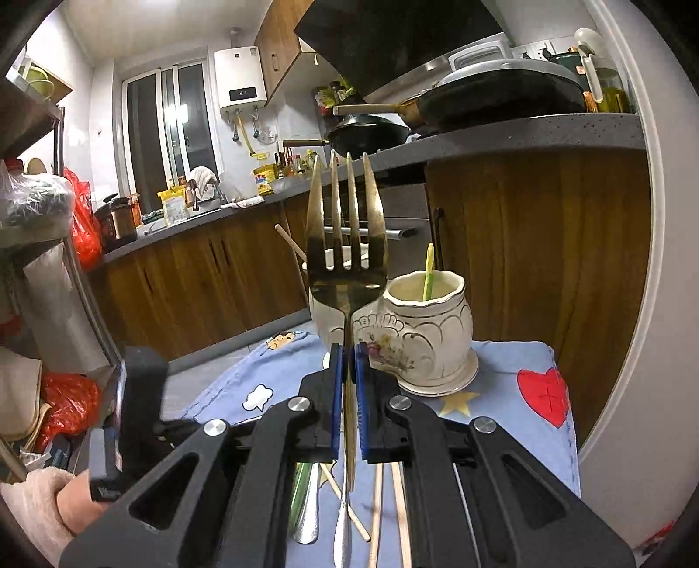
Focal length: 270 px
Estimate depth: the point at (419,435).
A) 3.1 cm
B) 12.4 cm
C) 6.2 cm
Answer:
C)
depth of the point at (385,121)
A) 190.2 cm
B) 92.5 cm
C) 391.1 cm
Answer:
B)
Tell me how much more distant the point at (354,369) is than the point at (241,460).
A) 17.6 cm
B) 9.3 cm
C) 4.9 cm
Answer:
C)
